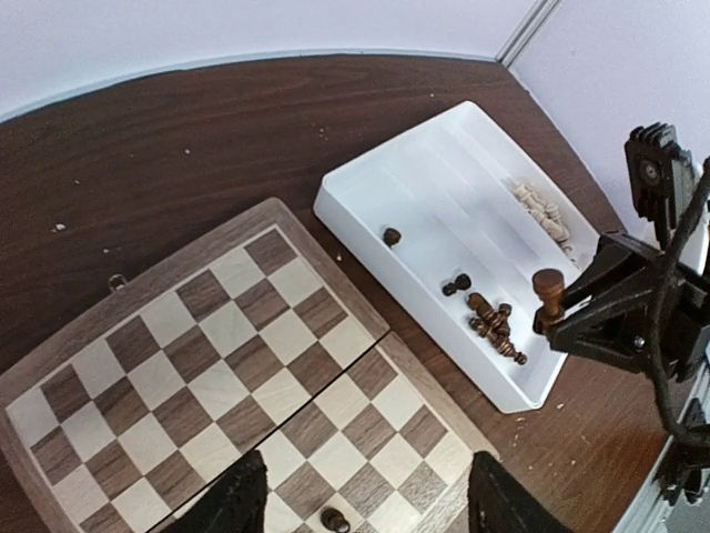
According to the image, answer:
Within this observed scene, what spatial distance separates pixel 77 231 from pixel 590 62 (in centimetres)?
80.6

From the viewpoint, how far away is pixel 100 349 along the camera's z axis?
0.205 metres

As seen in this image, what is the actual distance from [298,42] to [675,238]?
1.646 ft

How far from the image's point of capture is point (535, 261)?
1.326 ft

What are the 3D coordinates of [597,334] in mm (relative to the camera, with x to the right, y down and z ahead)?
(134, 33, 186)

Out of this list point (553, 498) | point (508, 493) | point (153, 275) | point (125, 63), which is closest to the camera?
point (508, 493)

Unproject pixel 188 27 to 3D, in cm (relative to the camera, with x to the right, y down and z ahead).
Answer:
(-20.7, -29.2, 33.7)

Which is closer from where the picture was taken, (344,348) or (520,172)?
(344,348)

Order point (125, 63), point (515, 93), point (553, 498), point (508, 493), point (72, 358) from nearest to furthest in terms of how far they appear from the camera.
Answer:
point (508, 493), point (72, 358), point (553, 498), point (125, 63), point (515, 93)

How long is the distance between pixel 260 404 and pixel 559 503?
0.306 meters

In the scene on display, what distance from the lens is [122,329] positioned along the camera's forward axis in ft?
0.708

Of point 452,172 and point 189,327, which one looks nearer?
point 189,327

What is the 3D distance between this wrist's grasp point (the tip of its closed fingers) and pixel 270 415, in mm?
154

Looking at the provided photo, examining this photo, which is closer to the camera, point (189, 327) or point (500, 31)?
point (189, 327)

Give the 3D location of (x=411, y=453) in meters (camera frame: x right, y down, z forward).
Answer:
(0.033, 0.127, 0.249)

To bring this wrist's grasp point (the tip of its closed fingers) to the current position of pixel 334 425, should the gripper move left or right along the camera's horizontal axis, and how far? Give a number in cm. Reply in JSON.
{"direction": "left", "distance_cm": 2.2}

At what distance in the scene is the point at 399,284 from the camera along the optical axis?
0.308m

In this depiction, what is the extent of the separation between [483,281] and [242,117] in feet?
0.989

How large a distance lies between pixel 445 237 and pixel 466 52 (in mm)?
479

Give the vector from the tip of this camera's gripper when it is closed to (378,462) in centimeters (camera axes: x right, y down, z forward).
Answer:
(0.8, 7.5, 14.5)

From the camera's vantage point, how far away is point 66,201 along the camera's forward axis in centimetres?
25.4

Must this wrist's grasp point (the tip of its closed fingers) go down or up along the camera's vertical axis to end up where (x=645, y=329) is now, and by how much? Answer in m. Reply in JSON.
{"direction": "up", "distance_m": 0.023}

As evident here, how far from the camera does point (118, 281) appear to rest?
247 mm

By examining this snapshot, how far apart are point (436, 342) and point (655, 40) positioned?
62.9cm

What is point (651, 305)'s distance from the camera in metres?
0.161

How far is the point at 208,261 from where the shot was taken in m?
0.257

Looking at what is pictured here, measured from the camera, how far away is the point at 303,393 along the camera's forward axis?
9.53 inches
